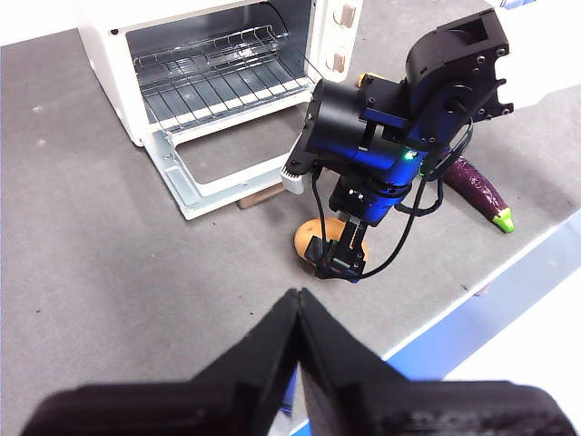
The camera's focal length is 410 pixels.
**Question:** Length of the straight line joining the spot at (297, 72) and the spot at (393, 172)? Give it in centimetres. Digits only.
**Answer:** 38.2

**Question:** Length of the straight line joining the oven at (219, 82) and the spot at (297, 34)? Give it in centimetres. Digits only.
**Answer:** 14.3

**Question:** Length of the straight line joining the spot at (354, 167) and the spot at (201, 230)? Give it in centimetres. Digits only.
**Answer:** 24.4

